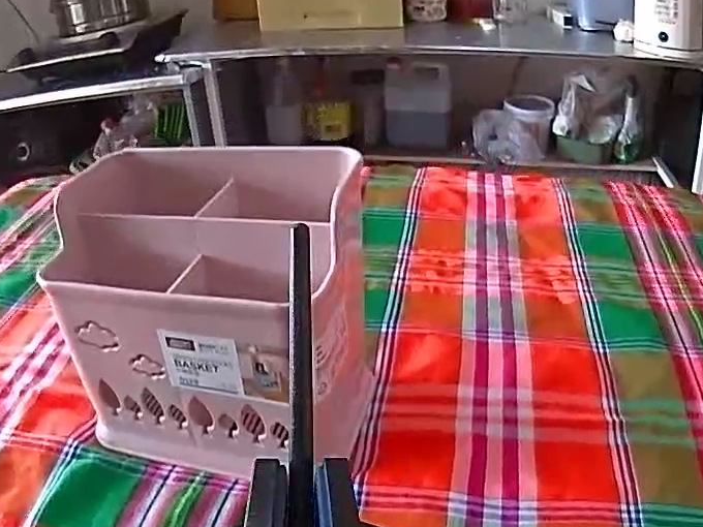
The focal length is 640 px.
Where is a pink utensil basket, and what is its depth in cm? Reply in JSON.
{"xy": [220, 383], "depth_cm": 29.2}
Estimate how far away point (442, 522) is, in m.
0.281
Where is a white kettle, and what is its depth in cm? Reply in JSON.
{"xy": [673, 24], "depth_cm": 92.2}
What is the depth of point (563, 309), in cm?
40.9
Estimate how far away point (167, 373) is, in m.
0.301
